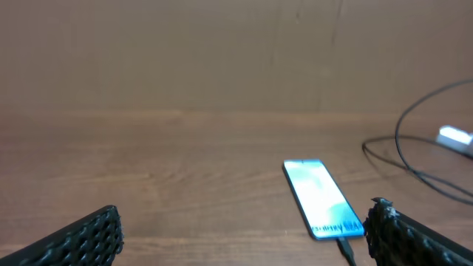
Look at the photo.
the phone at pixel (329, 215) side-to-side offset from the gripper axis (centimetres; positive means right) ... +12.9
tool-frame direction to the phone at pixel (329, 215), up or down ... down
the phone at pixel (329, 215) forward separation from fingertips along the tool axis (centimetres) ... 18.0
